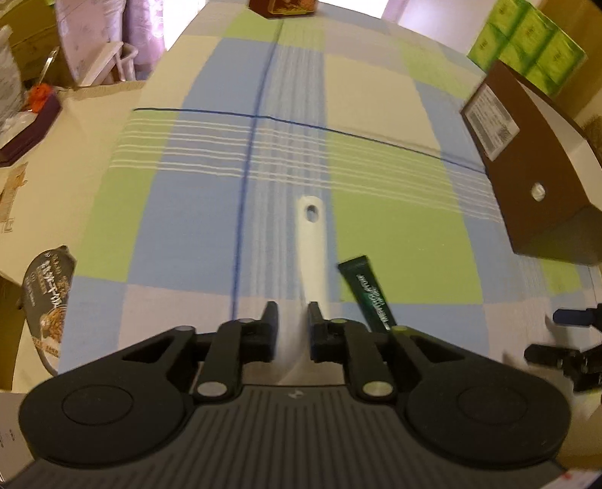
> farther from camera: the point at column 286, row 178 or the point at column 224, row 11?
the point at column 224, row 11
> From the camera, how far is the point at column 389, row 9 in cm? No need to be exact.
100 centimeters
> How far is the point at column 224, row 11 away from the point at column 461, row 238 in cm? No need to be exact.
49 centimeters
